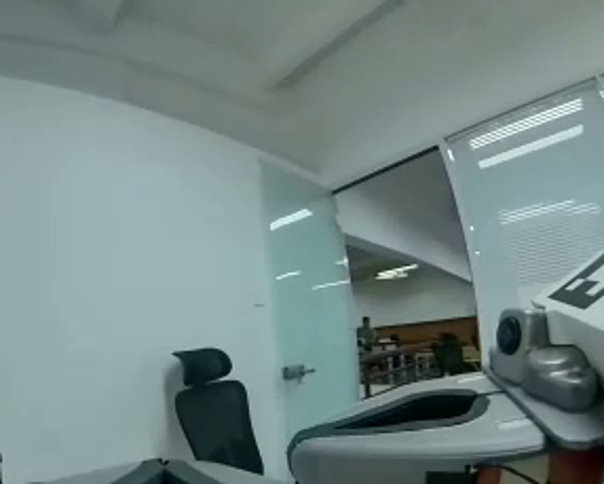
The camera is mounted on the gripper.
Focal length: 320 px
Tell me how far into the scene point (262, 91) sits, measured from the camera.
About 3.00 metres.

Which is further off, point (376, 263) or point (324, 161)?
Point (376, 263).

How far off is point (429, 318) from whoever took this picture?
About 4.60 metres.

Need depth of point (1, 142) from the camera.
About 1.03 metres.

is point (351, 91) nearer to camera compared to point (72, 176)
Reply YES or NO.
NO.

